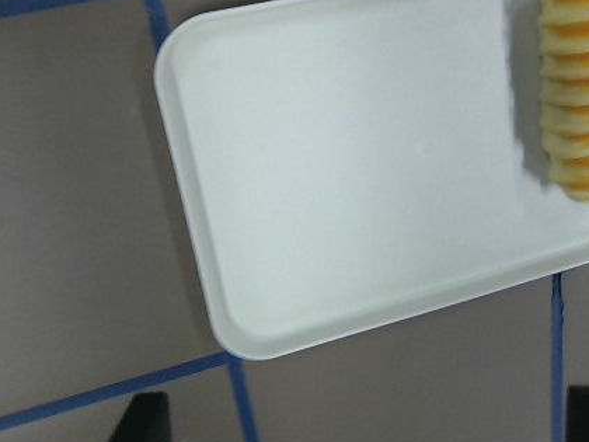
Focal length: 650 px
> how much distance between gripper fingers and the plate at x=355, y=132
Something like 0.252 meters.
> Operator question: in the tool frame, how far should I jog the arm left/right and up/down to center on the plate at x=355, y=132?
Go 0.012 meters right and 0.053 meters up.
